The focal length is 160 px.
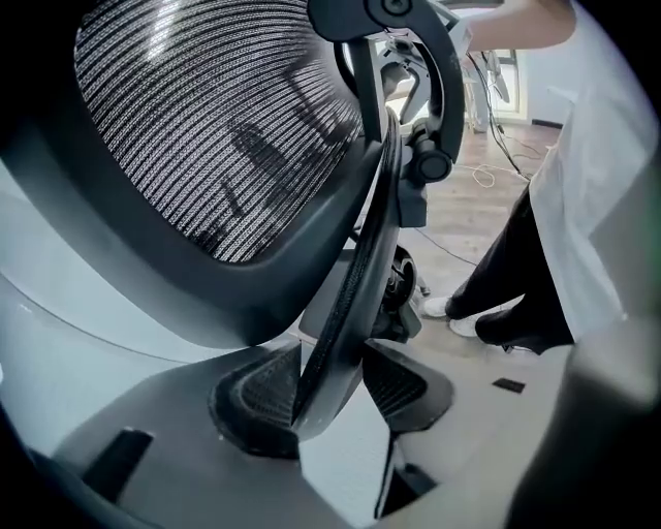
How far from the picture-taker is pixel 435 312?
34.34 inches

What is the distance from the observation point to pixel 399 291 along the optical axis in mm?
390

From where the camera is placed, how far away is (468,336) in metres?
0.720

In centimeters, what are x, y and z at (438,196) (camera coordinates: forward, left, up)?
(128.8, -105.9, 66.2)

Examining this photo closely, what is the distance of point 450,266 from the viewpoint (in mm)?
993

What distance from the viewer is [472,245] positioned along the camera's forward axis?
3.135 ft

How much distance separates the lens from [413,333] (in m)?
0.558

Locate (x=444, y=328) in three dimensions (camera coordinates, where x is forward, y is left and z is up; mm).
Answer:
(837, -737, -416)

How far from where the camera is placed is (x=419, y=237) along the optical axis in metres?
1.230

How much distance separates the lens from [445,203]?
1222 millimetres

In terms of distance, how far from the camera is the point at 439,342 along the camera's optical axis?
0.818 m
